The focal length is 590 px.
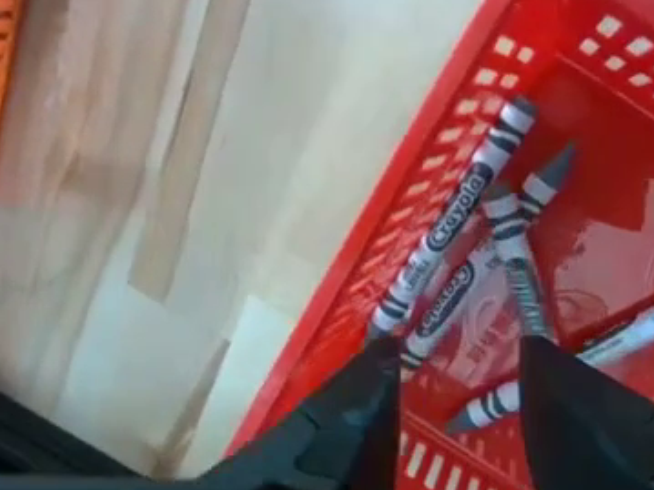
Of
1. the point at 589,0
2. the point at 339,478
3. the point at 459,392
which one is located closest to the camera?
the point at 339,478

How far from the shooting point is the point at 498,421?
0.611ft

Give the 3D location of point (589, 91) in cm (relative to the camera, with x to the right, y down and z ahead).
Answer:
(6.9, -4.0, 14.7)

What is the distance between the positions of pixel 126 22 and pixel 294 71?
0.06m

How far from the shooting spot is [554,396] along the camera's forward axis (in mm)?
79

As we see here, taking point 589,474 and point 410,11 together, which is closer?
point 589,474

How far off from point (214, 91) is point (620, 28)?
0.12 m

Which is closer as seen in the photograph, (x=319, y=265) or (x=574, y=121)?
(x=574, y=121)

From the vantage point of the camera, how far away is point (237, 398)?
22.8 centimetres

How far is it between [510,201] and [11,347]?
0.697 ft

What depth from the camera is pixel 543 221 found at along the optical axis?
161mm

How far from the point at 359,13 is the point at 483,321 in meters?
0.10

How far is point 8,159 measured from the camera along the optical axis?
227 millimetres

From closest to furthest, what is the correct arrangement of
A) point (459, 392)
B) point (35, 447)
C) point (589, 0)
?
1. point (589, 0)
2. point (459, 392)
3. point (35, 447)

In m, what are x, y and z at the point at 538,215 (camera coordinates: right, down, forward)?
(0.059, -0.008, 0.159)

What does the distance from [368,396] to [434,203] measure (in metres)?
0.09

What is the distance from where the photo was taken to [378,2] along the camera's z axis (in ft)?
0.54

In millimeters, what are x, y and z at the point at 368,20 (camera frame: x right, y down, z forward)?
(12, -62, 166)

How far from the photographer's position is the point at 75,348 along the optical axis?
0.25m

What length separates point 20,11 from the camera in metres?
0.20

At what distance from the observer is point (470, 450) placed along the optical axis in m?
0.19

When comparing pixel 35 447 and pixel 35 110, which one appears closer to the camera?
pixel 35 110

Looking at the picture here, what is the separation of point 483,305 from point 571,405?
4.00 inches
